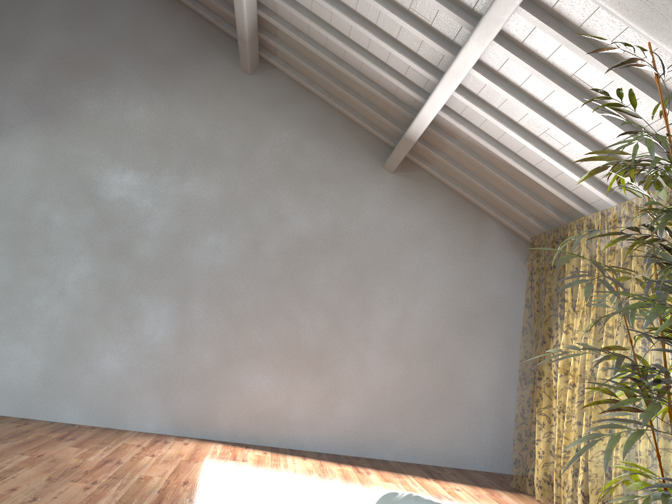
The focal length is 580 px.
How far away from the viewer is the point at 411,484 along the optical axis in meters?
5.27

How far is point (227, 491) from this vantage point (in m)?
4.25

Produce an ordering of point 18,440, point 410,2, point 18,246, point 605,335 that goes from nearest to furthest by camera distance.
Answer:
1. point 410,2
2. point 18,440
3. point 18,246
4. point 605,335

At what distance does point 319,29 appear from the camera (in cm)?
530

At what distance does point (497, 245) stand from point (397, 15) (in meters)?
3.25

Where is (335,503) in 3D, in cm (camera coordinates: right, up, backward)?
(0, -186, -431)

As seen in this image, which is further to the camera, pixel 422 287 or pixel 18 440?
pixel 422 287

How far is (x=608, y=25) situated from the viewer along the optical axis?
11.2 feet

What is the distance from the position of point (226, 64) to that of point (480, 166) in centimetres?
316

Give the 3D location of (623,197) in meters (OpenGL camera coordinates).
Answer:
(2.41, 0.45, -4.88)

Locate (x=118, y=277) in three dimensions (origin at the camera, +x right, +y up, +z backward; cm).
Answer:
(-234, -28, -626)

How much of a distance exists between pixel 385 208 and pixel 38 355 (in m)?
4.05

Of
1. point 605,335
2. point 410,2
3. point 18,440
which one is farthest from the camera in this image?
point 605,335

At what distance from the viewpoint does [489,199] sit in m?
6.46

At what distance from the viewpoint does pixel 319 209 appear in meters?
6.62

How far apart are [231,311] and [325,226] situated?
1.40 meters

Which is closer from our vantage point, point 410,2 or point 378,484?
point 410,2

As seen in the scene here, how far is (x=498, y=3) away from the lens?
11.2ft

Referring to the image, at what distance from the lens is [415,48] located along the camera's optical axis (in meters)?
4.79

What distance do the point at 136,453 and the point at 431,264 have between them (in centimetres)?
364

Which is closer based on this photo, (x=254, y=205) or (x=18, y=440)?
(x=18, y=440)

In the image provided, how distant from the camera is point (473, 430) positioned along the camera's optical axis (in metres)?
6.46

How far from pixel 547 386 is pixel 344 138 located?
19.4 metres
